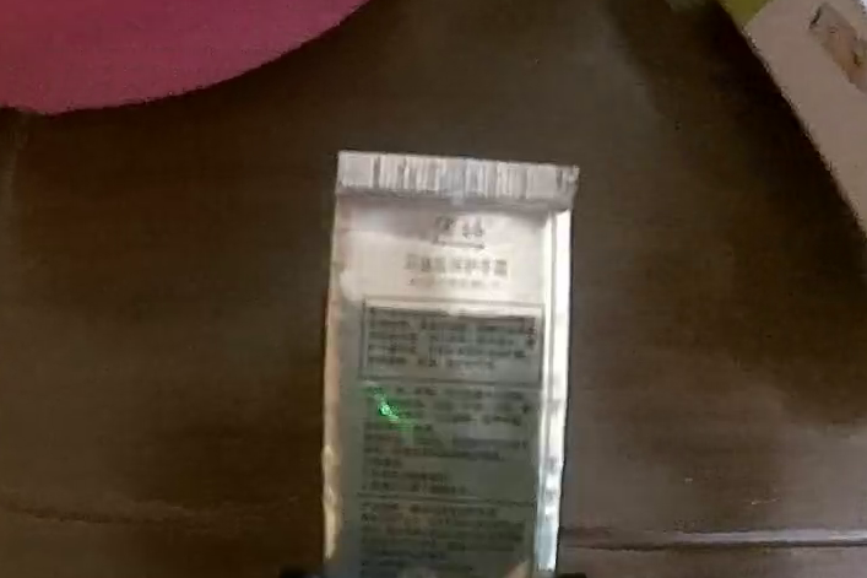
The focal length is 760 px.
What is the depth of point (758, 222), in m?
0.23
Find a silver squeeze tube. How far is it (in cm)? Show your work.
Pixel: (446, 296)
Opposite edges: (324, 465), (561, 477)
Size in the image = sqrt((561 - 324)**2 + (477 - 465)**2) = 237 px
Real size ~ 3.7 cm
Depth = focal length * real size / size in the image = 760 * 3.7 / 237 = 11.9 cm
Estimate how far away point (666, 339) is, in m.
0.22
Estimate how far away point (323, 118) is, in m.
0.20
